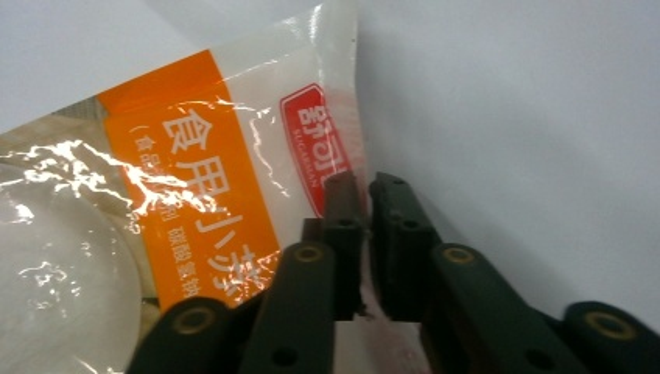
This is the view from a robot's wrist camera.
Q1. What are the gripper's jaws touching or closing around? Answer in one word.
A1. Packet

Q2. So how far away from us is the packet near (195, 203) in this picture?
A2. Approximately 10.2 cm.

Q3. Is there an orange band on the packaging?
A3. Yes, there is.

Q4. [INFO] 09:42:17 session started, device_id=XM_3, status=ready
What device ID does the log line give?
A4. The log line gives the device ID as XM_3.

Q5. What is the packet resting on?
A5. The packet is resting on a plain, pale surface.

